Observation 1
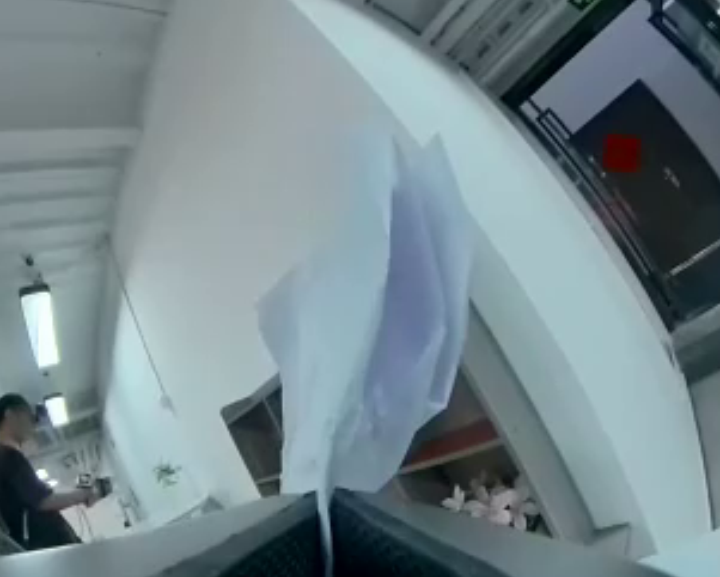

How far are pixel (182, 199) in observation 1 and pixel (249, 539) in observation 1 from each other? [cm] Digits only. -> 149.0
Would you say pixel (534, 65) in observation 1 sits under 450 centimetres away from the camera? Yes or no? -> Yes.
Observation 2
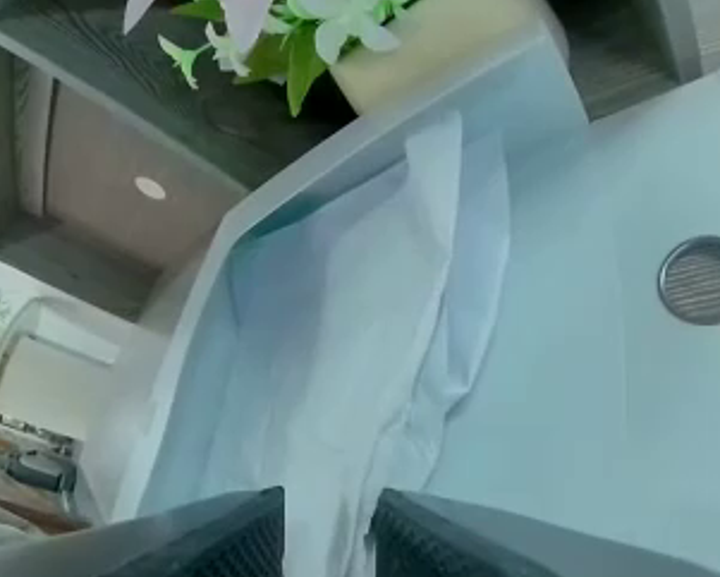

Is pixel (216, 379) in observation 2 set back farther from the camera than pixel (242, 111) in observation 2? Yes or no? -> No.
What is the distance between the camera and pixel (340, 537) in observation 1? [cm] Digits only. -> 9.0
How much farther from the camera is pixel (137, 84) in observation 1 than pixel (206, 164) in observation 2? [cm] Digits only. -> 121.8
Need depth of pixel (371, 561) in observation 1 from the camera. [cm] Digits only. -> 7.9
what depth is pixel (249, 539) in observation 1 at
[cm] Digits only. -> 7.0
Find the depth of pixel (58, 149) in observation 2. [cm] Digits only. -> 41.5
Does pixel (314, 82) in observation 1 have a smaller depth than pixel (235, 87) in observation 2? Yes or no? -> No.
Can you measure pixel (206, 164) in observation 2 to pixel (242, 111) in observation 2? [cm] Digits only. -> 5.5
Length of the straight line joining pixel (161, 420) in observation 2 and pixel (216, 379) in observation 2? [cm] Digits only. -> 4.3
